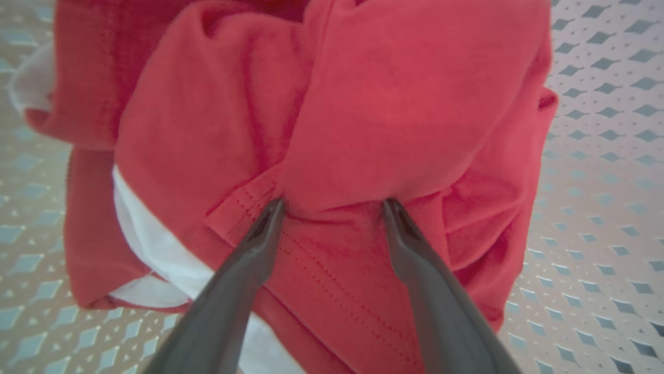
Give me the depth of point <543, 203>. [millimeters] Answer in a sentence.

Looking through the camera, point <543, 203> is about 226 mm away.

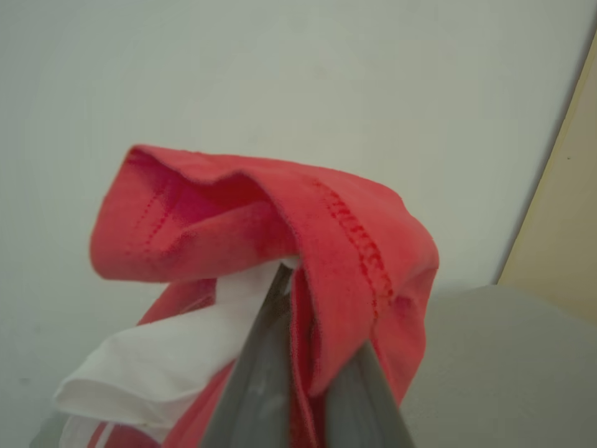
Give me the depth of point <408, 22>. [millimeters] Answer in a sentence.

Looking through the camera, point <408, 22> is about 471 mm away.

